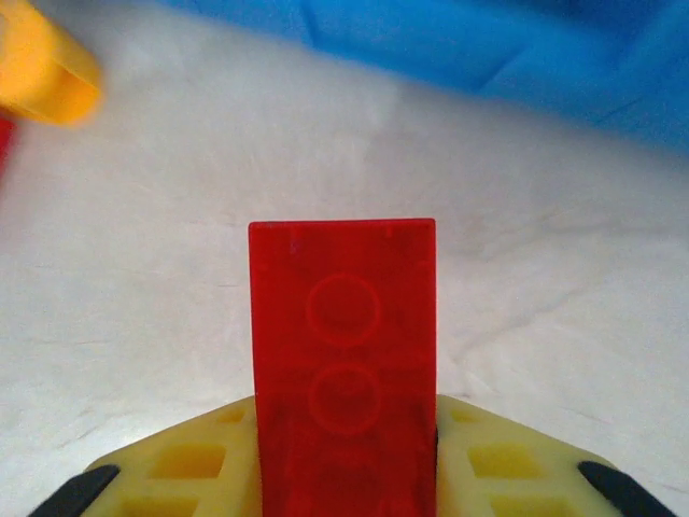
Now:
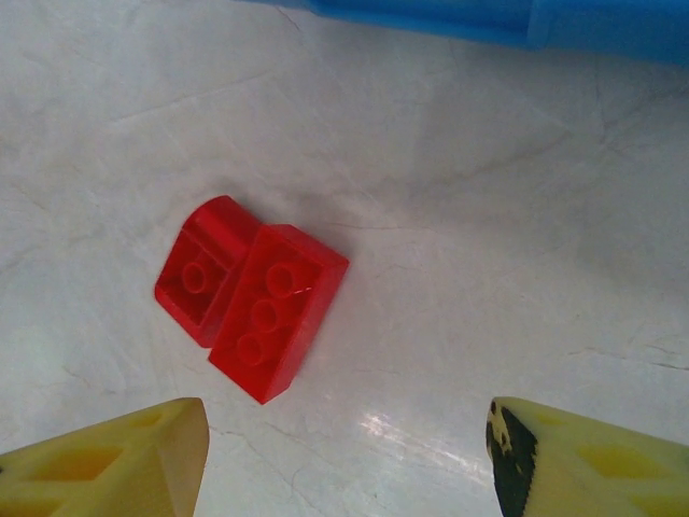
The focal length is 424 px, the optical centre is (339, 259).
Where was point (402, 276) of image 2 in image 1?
[51, 182]
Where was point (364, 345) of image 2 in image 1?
[21, 246]
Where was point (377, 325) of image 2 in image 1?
[32, 227]
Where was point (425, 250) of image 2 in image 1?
[69, 159]
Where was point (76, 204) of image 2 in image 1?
out of view
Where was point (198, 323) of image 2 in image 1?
out of view
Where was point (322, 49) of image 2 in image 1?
out of view
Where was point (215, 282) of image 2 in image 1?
out of view
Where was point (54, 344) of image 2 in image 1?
out of view
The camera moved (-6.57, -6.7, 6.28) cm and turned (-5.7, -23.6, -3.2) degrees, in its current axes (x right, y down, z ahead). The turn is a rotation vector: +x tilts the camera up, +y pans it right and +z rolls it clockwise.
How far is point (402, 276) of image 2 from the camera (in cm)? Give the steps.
Match in image 1: (51, 182)
Lens distortion: small
With the camera's turn undone = (51, 182) rotated by (5.7, 23.6, 3.2) degrees = (261, 144)
Disparity in x = 261 - 402 = -141 px
Pixels from centre = 261 - 339 = -78 px
Depth = (focal length · move right - pixels from centre · move ahead) / disparity = (424 · (-6.57) - (-78) · 6.28) / (-141) = (-2785.68 - (-489.84)) / (-141) = -2295.84 / (-141) = 16.3 cm
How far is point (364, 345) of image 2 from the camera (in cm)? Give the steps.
Match in image 1: (21, 246)
Lens distortion: small
With the camera's turn undone = (21, 246) rotated by (5.7, 23.6, 3.2) degrees = (240, 199)
Disparity in y = 199 - 345 = -146 px
Pixels from centre = 199 - 259 = -60 px
Depth = (focal length · move down - pixels from centre · move ahead) / disparity = (424 · (-6.7) - (-60) · 6.28) / (-146) = (-2840.8 - (-376.8)) / (-146) = -2464 / (-146) = 16.9 cm
